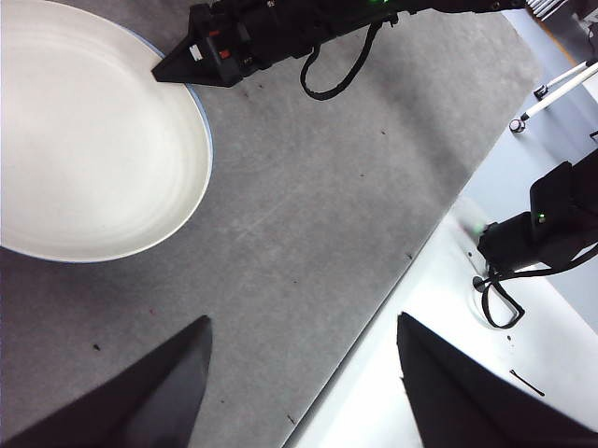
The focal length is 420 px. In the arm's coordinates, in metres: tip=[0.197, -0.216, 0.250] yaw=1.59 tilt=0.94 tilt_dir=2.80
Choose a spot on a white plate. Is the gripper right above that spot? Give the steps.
White plate: pixel (106, 145)
Spot straight below the gripper: (171, 404)
Offset right in the image ≈ -0.080 m
Offset up in the image ≈ 0.172 m
Image right, in the arm's axes = (cos(yaw), sin(yaw)) = (cos(1.59), sin(1.59)) = (-0.019, 1.000)
Image up, in the arm's axes = (-sin(yaw), cos(yaw)) = (-1.000, -0.019)
Move = offset right × image right + offset up × image up = -0.080 × (-0.019, 1.000) + 0.172 × (-1.000, -0.019) = (-0.170, -0.083) m
New position = tip + move = (0.197, -0.216) + (-0.170, -0.083) = (0.027, -0.299) m
Length of the move = √((-0.170)² + (-0.083)²) = 0.189 m
Lined up (within 0.02 m)? 0.189 ≥ 0.02, so no
